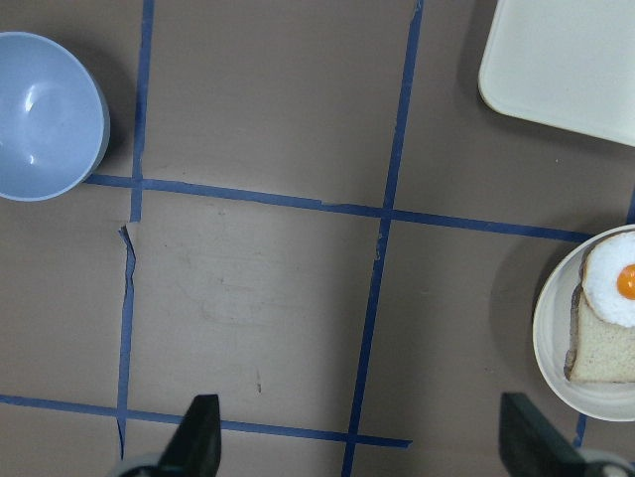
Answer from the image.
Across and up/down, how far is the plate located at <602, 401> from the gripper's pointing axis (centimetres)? Move 27.2 centimetres to the right and 14.0 centimetres down.
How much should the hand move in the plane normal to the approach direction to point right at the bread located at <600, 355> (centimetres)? Aligning the claw with the bread located at <600, 355> in the gripper's own frame takes 26.3 centimetres to the right and 8.9 centimetres down.
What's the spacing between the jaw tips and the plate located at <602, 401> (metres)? 0.423 metres away.
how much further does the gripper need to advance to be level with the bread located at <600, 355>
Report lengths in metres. Around 0.288 metres forward.
